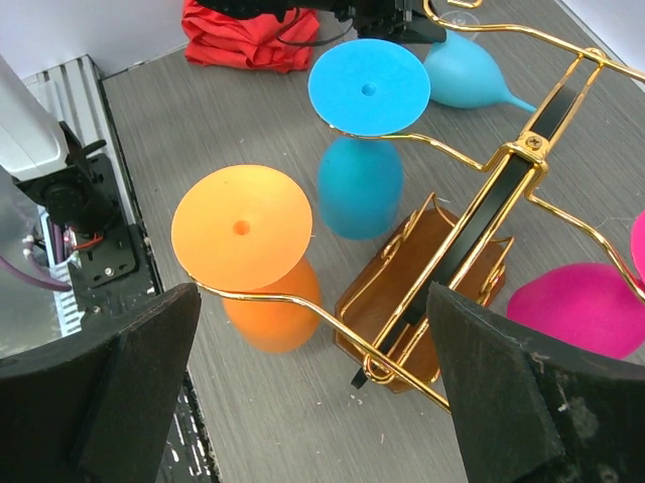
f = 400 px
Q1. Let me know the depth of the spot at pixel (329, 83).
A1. Approximately 247 mm

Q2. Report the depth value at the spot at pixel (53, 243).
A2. Approximately 544 mm

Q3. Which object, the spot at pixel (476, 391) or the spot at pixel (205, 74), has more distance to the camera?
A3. The spot at pixel (205, 74)

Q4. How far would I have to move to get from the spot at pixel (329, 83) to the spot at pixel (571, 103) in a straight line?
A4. Approximately 144 mm

